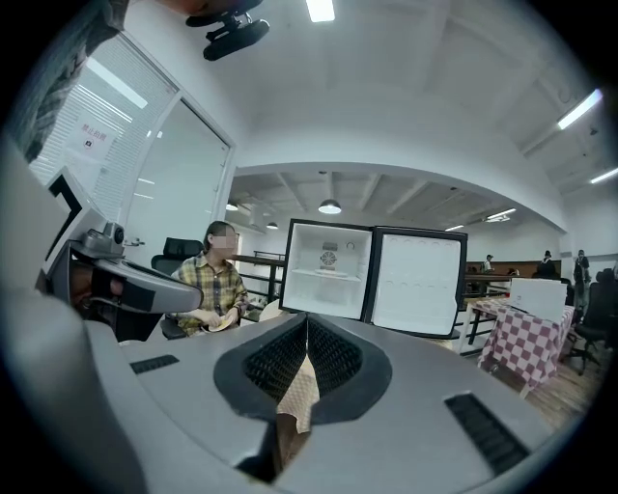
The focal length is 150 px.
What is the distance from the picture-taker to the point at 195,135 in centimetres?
110.9

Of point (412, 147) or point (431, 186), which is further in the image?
point (431, 186)

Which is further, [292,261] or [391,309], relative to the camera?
[292,261]

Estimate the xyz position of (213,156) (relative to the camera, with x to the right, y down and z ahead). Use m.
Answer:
(-1.150, -1.043, 1.425)

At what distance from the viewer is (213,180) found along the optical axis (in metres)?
1.501

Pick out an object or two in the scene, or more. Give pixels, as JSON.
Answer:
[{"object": "small white fridge", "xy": [328, 268]}]

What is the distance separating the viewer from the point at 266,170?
1825mm

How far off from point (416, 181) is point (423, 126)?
64.42 inches

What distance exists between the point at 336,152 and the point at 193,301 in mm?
1899

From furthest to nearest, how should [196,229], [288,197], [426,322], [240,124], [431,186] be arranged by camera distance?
[288,197]
[431,186]
[240,124]
[196,229]
[426,322]

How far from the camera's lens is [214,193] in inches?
60.65

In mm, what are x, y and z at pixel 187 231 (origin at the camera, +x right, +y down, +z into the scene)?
(-1263, -124, 1260)

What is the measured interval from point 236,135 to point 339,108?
4.965 ft

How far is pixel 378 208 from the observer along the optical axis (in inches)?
161.06

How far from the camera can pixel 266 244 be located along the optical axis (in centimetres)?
410.4

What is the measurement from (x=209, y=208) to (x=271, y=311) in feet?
4.766

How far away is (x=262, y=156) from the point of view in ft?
5.751

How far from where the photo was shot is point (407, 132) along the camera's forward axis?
1434 millimetres
